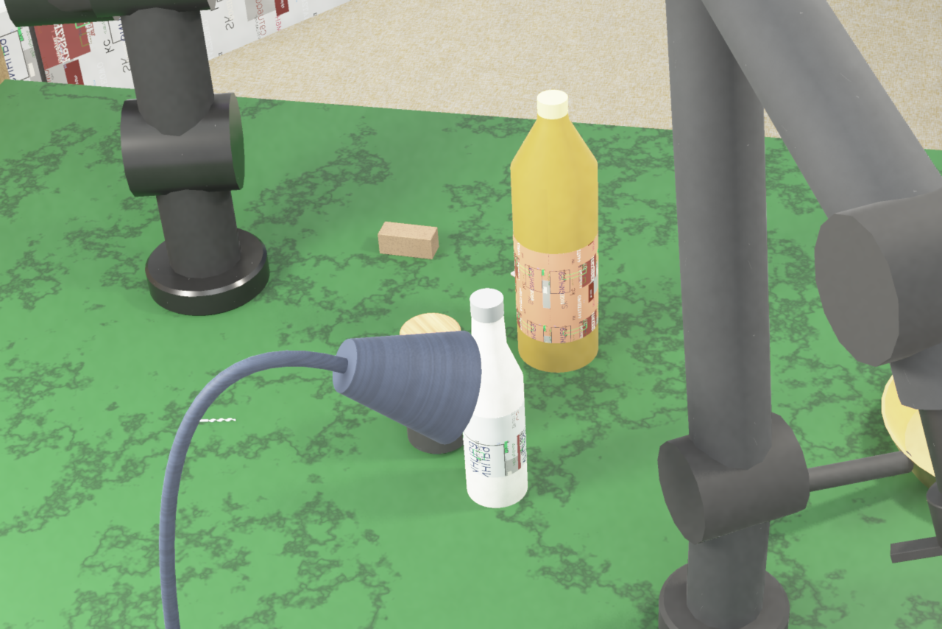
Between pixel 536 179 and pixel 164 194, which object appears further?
pixel 164 194

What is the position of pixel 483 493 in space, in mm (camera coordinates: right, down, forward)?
(12, 173, 1506)

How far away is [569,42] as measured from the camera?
4.028m

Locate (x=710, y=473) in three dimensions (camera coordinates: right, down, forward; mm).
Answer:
(188, 125, 1222)

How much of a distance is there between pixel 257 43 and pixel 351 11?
28.9cm

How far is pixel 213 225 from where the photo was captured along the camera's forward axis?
69.13 inches

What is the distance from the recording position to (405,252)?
6.109 ft

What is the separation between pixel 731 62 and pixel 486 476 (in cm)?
55.6

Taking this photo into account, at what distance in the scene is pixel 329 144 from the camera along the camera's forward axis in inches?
82.15

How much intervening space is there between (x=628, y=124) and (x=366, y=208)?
1.823 metres

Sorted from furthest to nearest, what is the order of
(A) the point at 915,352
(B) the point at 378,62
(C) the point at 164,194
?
(B) the point at 378,62
(C) the point at 164,194
(A) the point at 915,352

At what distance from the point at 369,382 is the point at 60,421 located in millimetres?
654

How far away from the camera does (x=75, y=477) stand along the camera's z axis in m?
1.580

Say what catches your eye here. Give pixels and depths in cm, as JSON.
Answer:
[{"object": "bottle", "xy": [556, 241], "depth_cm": 157.3}]

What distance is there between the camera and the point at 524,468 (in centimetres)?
150.6

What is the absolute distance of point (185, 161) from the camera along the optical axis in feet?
5.528

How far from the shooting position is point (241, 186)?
5.724 ft

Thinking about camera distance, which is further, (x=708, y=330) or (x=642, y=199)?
(x=642, y=199)
